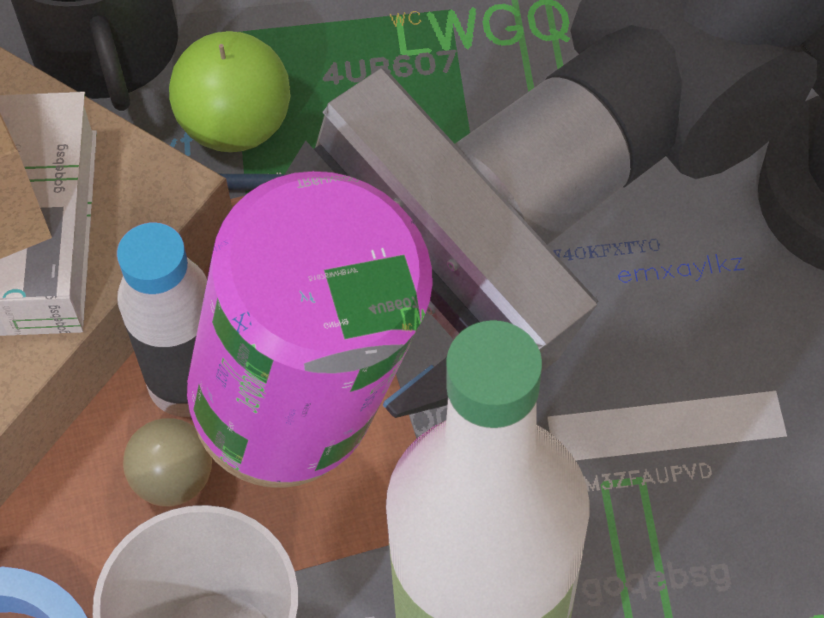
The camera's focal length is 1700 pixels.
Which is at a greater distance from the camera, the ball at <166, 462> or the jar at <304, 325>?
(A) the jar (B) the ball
(B) the ball

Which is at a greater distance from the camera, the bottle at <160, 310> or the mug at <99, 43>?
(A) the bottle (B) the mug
(B) the mug

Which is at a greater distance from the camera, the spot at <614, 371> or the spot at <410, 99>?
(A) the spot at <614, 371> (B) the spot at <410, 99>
(A) the spot at <614, 371>

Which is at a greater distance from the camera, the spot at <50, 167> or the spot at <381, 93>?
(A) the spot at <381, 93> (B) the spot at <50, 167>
(B) the spot at <50, 167>

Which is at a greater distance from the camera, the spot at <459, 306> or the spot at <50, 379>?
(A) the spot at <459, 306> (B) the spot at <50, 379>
(B) the spot at <50, 379>

